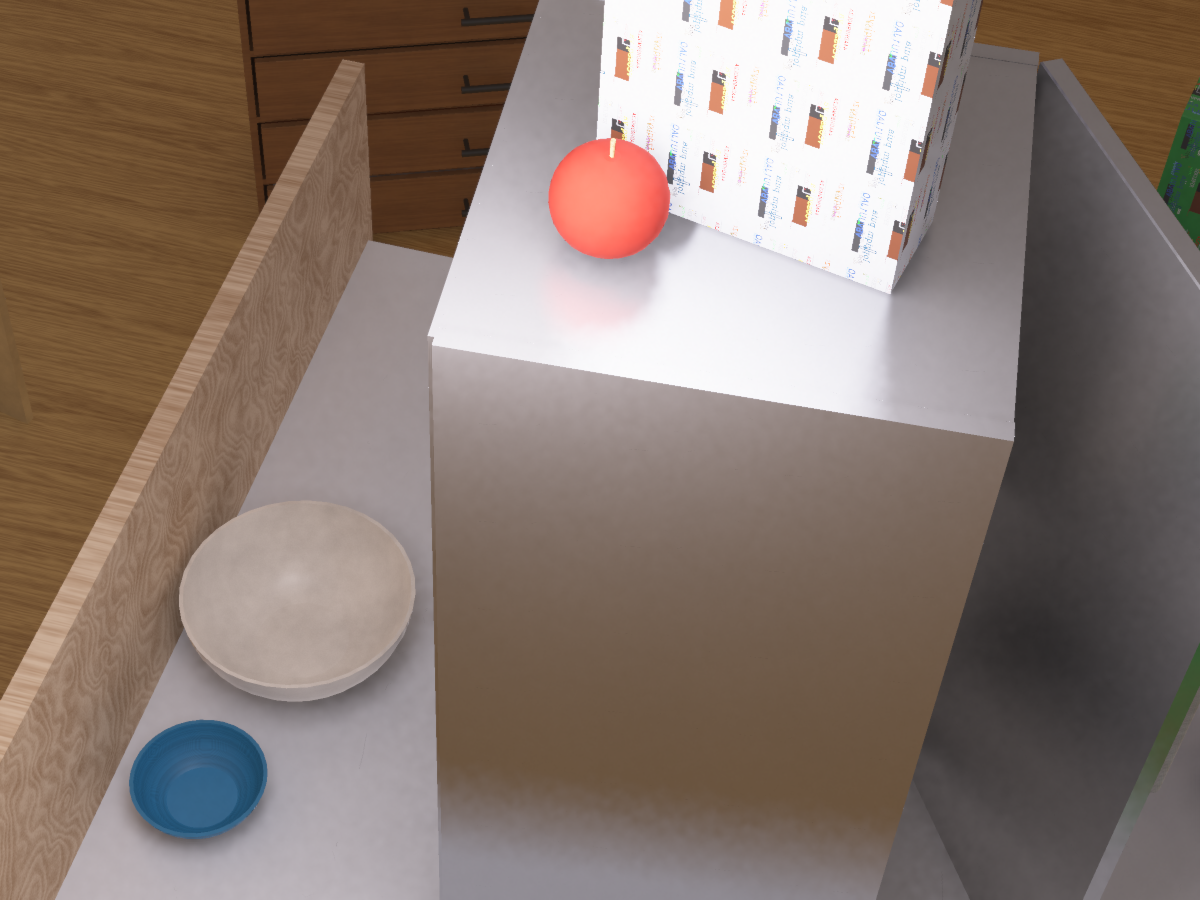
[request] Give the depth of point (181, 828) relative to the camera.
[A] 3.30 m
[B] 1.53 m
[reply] [B]
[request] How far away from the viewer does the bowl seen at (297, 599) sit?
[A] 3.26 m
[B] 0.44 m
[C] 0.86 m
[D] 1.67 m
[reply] [D]
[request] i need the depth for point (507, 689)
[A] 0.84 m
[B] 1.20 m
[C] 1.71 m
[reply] [B]
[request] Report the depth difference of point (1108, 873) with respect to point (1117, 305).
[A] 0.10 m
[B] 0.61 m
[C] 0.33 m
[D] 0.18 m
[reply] [D]
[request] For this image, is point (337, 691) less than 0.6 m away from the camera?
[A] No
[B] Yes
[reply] [A]
